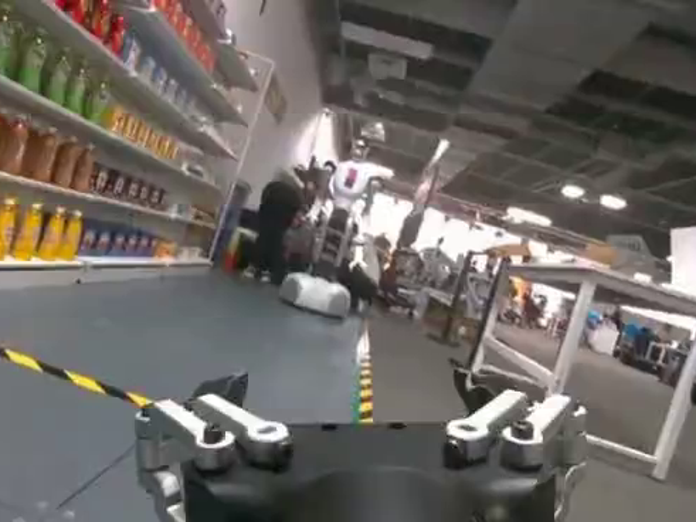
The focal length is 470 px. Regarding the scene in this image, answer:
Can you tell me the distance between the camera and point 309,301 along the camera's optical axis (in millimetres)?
4339

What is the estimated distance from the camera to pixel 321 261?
467.0cm

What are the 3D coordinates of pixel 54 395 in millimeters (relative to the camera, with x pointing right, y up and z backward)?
(-733, -334, -1133)

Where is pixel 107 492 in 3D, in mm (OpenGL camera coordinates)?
(-435, -418, -818)

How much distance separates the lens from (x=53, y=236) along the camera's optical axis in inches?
79.57

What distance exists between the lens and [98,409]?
3.702 ft

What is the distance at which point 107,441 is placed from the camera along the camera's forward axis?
99.1 centimetres

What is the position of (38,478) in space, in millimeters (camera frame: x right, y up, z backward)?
(-545, -382, -794)

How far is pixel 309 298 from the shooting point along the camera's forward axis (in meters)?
4.340

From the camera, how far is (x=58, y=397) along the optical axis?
3.678ft

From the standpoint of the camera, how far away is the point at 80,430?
1.001m

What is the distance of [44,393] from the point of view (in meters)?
1.114
